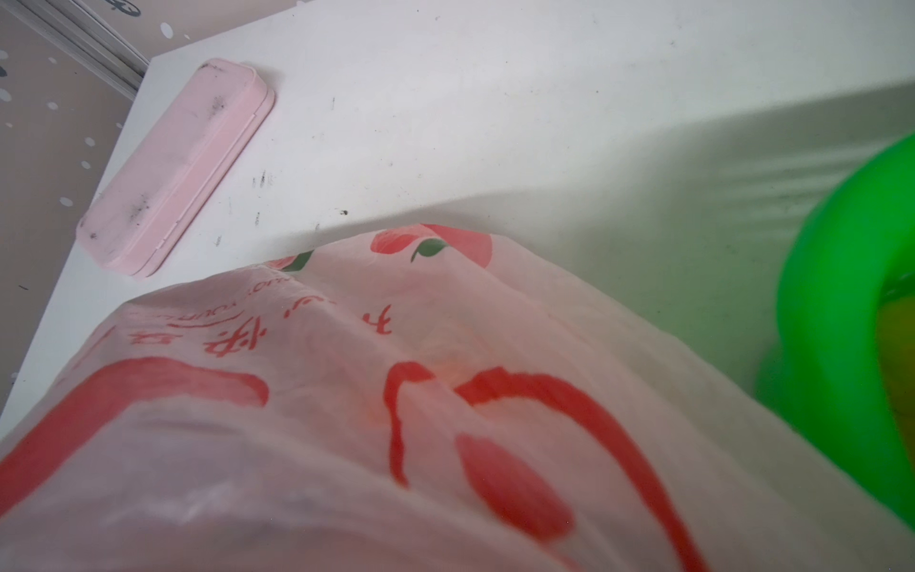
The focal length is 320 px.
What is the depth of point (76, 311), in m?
0.30
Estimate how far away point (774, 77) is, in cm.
18.8
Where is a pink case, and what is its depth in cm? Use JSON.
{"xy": [135, 223], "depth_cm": 26.3}
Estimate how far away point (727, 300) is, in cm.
16.0
